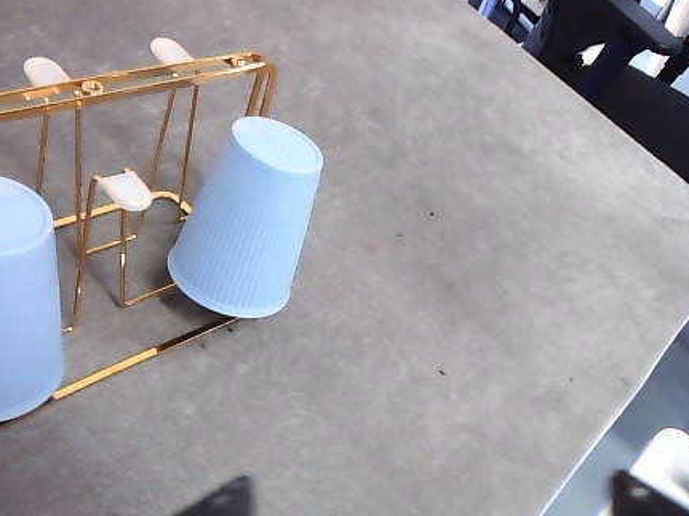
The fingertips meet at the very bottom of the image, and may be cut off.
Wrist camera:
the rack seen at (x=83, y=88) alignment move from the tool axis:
172 mm left, 67 mm up.
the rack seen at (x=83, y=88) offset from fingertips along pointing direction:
270 mm.
